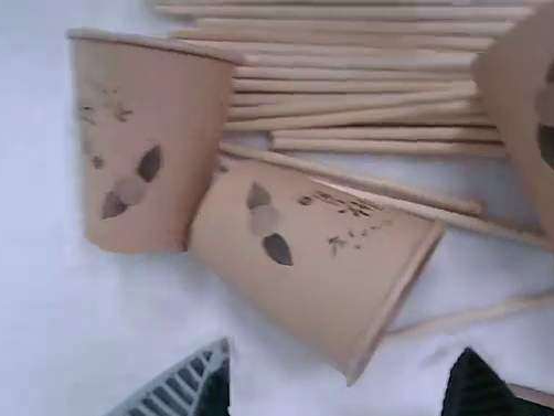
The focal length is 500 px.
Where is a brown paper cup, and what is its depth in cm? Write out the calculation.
Location: (153, 96)
Opposite edges: (124, 252), (153, 39)
Size in pixels = sqrt((153 - 124)^2 + (252 - 39)^2) = 215 px
Actual size ≈ 7.8 cm
Distance from the camera = focal length * actual size / size in pixels = 500 * 7.8 / 215 = 18.1 cm
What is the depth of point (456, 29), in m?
0.21
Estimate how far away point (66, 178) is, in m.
0.26
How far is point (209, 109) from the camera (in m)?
0.19
